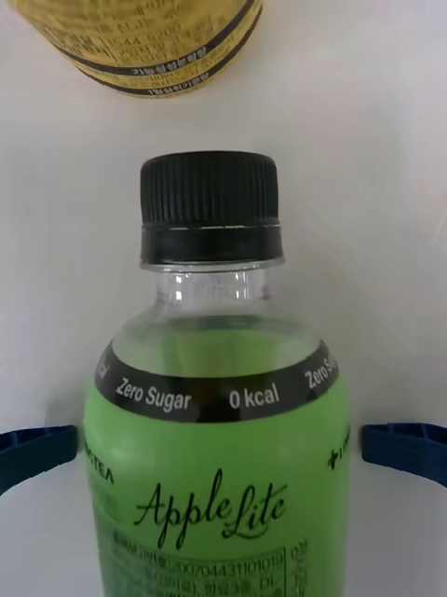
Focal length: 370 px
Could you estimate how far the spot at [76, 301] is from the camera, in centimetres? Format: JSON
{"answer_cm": 12.0}
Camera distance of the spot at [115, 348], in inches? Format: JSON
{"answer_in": 3.1}
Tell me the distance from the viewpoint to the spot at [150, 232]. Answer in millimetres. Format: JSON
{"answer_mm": 74}
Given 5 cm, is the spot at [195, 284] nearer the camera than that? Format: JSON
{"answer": false}
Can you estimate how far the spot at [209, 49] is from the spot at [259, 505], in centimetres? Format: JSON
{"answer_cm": 9.3}
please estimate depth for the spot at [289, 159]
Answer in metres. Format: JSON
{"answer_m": 0.108}
